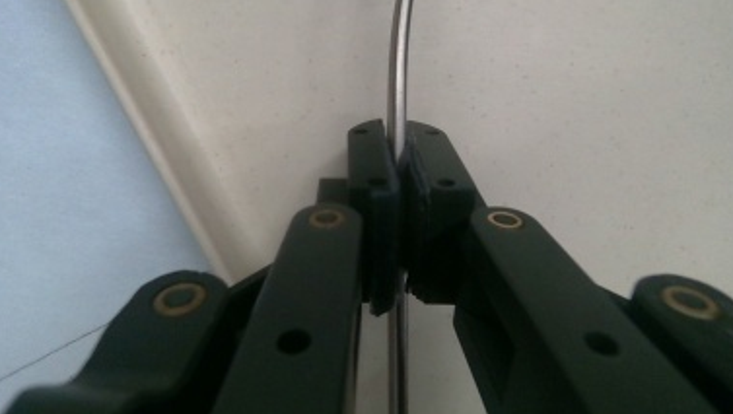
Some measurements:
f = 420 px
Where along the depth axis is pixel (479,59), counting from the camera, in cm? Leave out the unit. 11.3
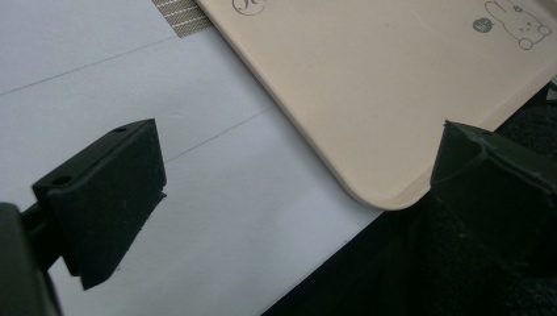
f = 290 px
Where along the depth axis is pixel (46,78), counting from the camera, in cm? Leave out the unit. 18.6
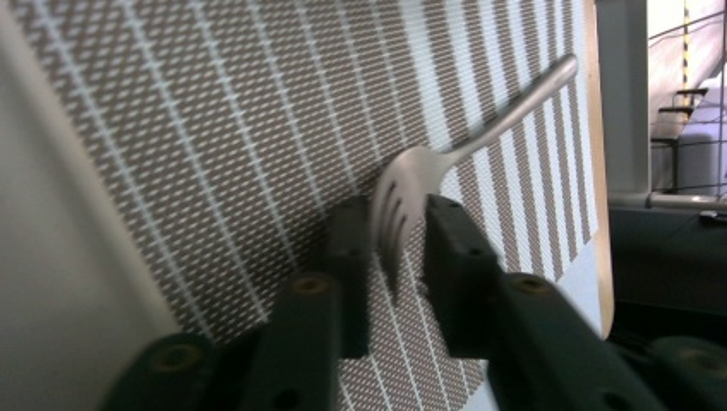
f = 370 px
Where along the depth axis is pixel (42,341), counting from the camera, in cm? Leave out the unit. 6.1
